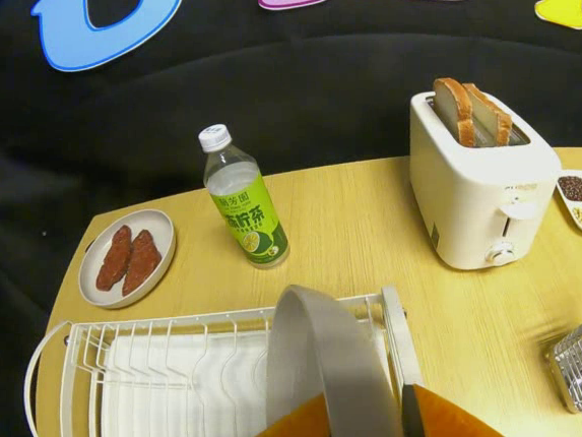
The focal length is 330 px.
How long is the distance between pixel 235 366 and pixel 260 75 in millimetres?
481

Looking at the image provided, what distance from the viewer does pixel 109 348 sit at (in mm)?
386

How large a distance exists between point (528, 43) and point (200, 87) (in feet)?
1.979

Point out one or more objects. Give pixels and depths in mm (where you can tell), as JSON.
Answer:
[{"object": "green-labelled bottle", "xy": [245, 201], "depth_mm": 349}, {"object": "white wire dish rack", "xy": [170, 386]}, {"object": "wooden table", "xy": [494, 325], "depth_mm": 290}, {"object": "grey plate", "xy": [340, 376]}]

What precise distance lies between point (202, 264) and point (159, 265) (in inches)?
2.52

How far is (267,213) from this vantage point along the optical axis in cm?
37.9

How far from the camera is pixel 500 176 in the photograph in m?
0.248

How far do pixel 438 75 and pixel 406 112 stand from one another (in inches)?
3.95

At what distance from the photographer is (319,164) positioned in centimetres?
63.9

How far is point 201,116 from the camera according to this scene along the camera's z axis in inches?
21.68

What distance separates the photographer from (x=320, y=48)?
1.545 ft

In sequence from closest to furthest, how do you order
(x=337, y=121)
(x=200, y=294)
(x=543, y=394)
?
1. (x=543, y=394)
2. (x=200, y=294)
3. (x=337, y=121)

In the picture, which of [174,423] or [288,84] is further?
[288,84]

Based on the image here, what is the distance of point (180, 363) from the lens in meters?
0.348

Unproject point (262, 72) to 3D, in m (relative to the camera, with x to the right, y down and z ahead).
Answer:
(-0.062, -0.273, 0.500)

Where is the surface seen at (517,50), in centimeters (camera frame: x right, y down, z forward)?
(38.9, -39.5, 44.9)

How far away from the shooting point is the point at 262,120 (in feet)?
1.857

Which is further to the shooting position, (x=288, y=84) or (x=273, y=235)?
(x=288, y=84)
